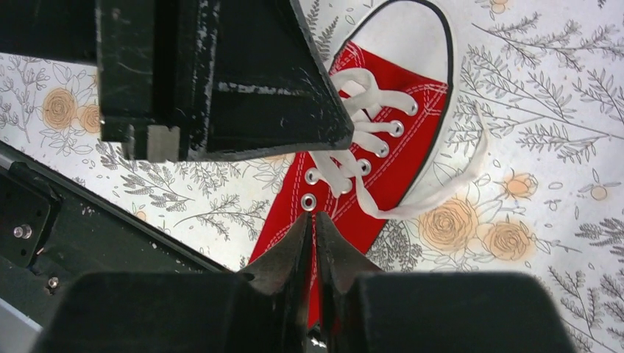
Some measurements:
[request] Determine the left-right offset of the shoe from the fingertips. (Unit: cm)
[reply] 4.8 right
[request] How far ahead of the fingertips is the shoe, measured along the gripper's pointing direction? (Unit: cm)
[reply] 9.5
